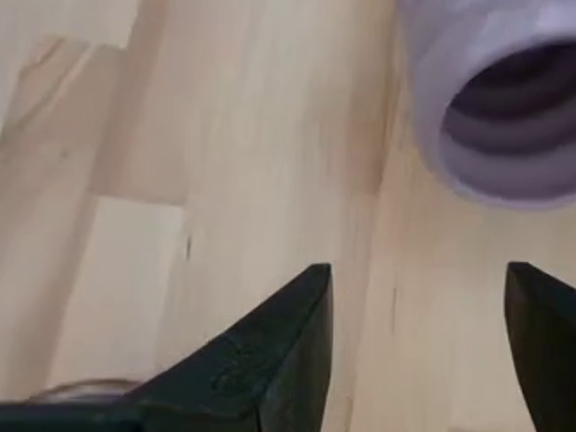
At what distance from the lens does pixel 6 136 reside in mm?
288

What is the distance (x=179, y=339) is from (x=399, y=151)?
14.1 centimetres

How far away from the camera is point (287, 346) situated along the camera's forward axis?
0.235 feet

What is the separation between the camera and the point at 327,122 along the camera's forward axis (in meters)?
0.29

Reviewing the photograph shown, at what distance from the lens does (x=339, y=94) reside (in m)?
0.30

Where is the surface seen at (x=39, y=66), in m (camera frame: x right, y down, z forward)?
(-0.122, -0.075, 0.297)

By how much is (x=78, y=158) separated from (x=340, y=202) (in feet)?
0.42

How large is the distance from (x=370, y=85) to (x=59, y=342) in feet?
0.63

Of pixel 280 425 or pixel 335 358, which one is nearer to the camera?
pixel 280 425

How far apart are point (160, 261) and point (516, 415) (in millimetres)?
184

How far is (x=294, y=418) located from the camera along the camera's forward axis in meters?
0.07

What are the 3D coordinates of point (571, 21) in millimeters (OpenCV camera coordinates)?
(81, -56, 149)

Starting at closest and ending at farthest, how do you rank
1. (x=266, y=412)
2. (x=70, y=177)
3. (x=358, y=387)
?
(x=266, y=412)
(x=358, y=387)
(x=70, y=177)

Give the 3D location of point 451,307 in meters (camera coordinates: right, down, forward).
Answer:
(0.081, 0.046, 0.272)

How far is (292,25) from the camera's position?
0.31 metres

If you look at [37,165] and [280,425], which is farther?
[37,165]

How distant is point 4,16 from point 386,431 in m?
0.28

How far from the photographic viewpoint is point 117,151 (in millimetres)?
288

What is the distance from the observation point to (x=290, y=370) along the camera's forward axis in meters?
0.07

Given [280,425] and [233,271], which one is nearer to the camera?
[280,425]

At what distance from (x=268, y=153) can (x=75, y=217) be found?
3.72 inches

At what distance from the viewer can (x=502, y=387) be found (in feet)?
0.86

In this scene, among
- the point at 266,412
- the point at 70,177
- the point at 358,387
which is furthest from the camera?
the point at 70,177
